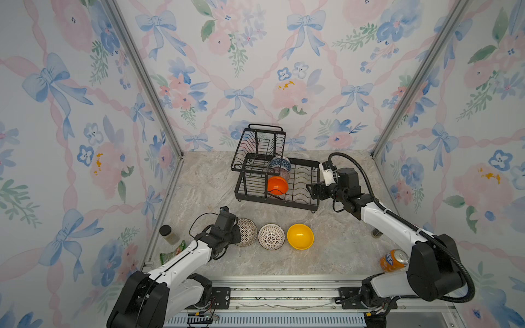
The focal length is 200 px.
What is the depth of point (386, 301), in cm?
74.3
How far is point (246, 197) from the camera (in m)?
0.969
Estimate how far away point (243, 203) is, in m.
1.012
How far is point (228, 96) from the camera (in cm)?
99.2
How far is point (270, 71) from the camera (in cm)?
90.6
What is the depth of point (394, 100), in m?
1.005
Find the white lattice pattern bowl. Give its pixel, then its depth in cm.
(271, 236), 89.4 cm
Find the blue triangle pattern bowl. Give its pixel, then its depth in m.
(281, 161), 1.125 m
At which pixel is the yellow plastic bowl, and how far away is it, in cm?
(300, 236), 86.9 cm
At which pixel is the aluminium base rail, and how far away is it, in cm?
(259, 301), 74.5 cm
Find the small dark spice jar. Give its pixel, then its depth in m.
(165, 230), 0.818 m
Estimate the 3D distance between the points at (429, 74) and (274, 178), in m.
0.797
